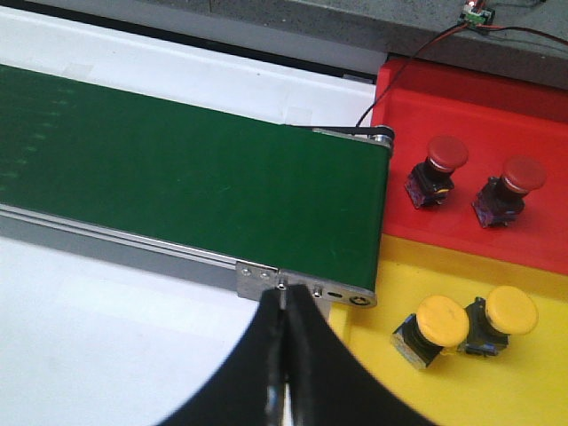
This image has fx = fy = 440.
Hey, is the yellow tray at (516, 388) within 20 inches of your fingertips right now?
yes
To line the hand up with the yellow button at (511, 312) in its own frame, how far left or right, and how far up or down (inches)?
right 6.6 and down 4.8
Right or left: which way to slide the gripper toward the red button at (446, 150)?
right
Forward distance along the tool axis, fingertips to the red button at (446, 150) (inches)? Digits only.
12.1
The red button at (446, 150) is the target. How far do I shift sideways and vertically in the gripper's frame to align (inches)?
right 5.9 and down 1.1
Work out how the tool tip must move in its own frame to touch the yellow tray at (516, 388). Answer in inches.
right 7.6, down 8.1 and forward 7.8
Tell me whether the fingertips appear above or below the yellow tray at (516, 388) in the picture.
above
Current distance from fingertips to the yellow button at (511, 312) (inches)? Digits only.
10.9
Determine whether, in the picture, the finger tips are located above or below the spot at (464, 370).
above
